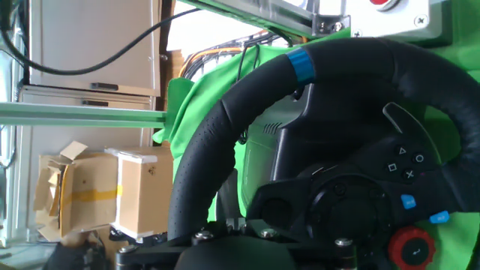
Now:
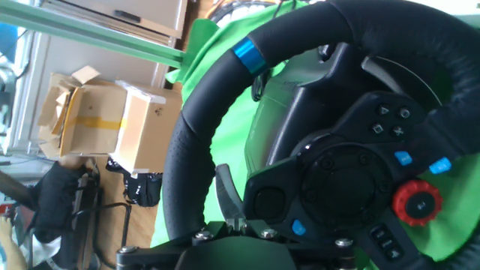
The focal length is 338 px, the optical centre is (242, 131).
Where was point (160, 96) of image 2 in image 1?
[151, 155]
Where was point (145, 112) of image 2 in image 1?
[138, 174]
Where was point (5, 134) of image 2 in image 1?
[2, 226]
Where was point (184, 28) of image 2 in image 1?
[162, 84]
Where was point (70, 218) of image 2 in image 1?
out of view
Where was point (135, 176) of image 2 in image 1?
[140, 241]
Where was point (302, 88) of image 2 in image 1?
[284, 129]
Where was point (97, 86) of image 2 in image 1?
[87, 159]
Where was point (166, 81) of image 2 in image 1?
[153, 142]
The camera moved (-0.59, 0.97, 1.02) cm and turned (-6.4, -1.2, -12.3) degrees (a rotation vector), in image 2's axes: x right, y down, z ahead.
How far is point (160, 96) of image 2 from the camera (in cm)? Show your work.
In image 1: (151, 155)
Lens distortion: small
Corrected for the turn = (151, 155) rotated by (6.4, 1.2, 12.3) degrees = (159, 98)
Parallax in y = 98 - 96 = 2 px, too small to triangulate
Depth by eye ≈ 175.5 cm
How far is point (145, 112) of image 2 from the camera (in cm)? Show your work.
In image 1: (138, 174)
Lens distortion: small
Corrected for the turn = (138, 174) rotated by (6.4, 1.2, 12.3) degrees = (143, 114)
Parallax in x = 143 - 145 = -2 px, too small to triangulate
Depth by eye ≈ 170.0 cm
